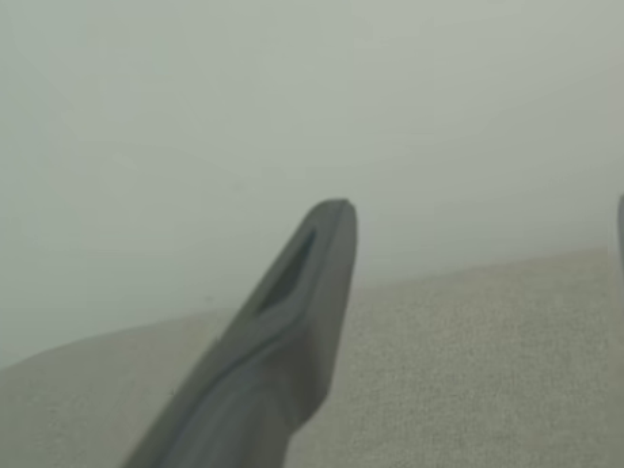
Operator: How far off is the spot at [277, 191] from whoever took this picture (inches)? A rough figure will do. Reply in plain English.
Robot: That's 27 inches.
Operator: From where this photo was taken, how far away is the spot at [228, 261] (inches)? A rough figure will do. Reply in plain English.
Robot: About 29 inches.
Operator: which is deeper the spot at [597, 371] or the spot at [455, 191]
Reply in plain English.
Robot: The spot at [455, 191] sits farther back.
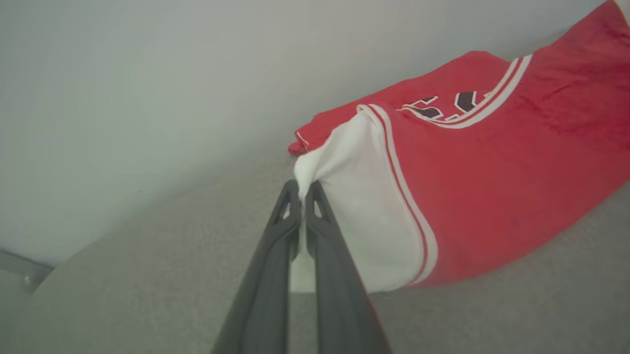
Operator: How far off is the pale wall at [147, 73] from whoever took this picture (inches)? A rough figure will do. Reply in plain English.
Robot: That's 13 inches.
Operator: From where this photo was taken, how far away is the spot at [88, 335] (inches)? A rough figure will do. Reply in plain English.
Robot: About 8 inches.
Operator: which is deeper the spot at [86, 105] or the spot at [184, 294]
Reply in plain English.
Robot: The spot at [86, 105] sits farther back.
